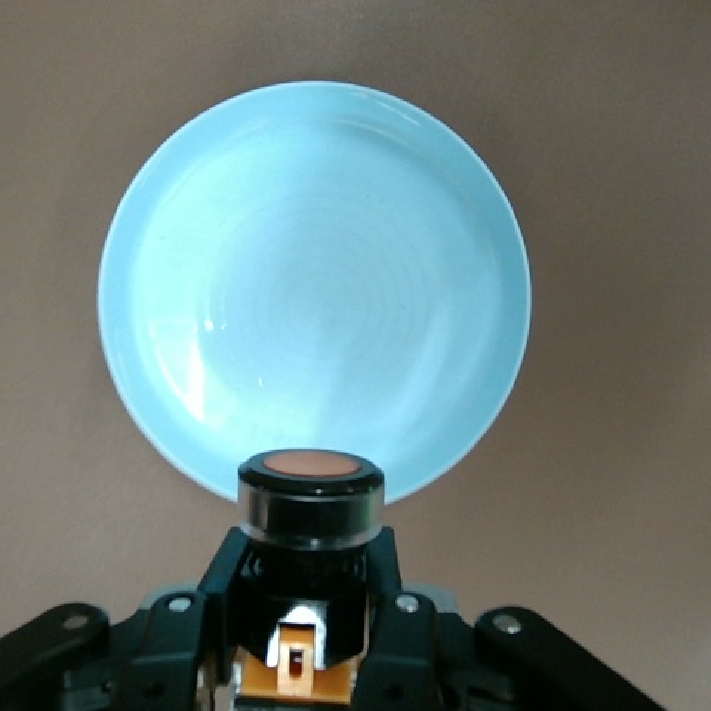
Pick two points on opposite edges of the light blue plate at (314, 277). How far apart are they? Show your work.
True span ~ 18.5 cm
Edge pixels: (99, 288), (529, 292)
Span in pixels = sqrt((529 - 99)**2 + (292 - 288)**2) = 430 px
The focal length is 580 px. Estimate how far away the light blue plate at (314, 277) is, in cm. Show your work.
Depth = focal length * true span / span in pixels = 580 * 18.5 / 430 = 25.0 cm
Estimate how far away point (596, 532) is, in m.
0.303
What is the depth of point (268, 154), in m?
0.243
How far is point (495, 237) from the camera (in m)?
0.255
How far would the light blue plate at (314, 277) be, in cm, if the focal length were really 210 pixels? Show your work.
Depth = focal length * true span / span in pixels = 210 * 18.5 / 430 = 9.0 cm
